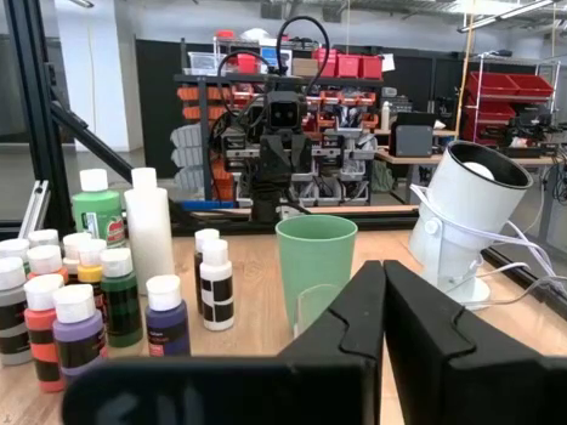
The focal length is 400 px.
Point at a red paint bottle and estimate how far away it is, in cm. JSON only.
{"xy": [44, 284], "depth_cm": 32.9}
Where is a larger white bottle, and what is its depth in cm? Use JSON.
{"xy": [149, 232], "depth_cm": 49.0}
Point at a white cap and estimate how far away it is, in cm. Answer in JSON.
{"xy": [4, 271], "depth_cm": 35.6}
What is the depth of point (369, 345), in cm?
6.1
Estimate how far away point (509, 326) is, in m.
0.471
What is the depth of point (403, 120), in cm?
225.1
